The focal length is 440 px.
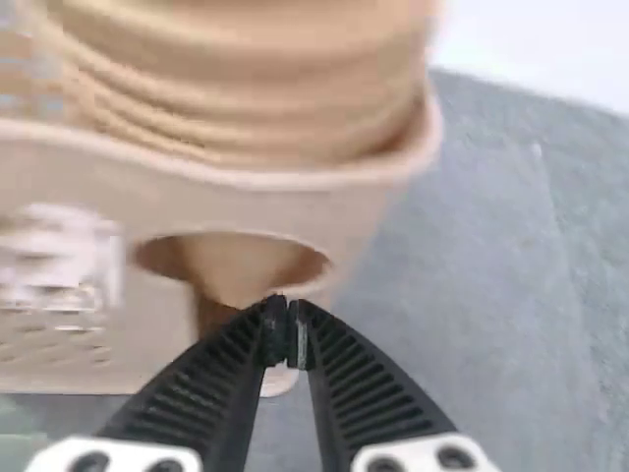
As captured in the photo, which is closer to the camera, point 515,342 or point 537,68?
point 515,342

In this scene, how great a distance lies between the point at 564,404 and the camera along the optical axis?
0.245 metres

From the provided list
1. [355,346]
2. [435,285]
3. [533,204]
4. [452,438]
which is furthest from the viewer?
[533,204]

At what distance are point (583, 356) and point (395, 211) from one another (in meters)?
0.142

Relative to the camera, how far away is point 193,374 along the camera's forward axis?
0.310ft

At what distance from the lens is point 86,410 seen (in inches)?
7.58

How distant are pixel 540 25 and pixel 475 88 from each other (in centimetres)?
6.8

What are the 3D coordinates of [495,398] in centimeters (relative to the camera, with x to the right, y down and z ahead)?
(9.2, 8.7, 23.8)

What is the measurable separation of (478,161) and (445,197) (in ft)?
0.176

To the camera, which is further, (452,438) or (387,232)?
(387,232)

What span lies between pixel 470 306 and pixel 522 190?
0.395ft

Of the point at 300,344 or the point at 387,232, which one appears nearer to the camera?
the point at 300,344

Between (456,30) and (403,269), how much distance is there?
0.231 m

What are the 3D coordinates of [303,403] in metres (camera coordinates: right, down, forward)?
(-0.010, 0.081, 0.214)

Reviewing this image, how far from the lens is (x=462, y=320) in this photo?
260 millimetres

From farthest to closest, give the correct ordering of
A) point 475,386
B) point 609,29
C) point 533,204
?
point 609,29, point 533,204, point 475,386

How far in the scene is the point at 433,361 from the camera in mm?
242

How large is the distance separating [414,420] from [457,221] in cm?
23.5

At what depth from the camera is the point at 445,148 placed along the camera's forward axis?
343mm

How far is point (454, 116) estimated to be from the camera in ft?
1.207

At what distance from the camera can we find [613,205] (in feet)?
1.154

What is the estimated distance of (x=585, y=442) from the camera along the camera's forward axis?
0.235m

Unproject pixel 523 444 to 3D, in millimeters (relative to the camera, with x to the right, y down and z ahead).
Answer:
(102, 106, 227)
